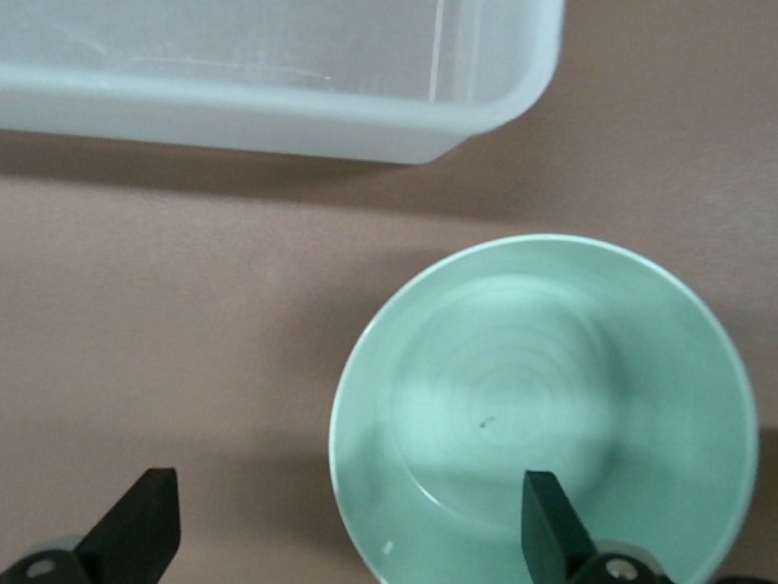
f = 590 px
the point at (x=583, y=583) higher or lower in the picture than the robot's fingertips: lower
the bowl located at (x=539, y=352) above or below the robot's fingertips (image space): above
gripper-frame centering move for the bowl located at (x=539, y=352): 2.5 inches right; 1.3 inches up
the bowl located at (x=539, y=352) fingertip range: 3.4 inches
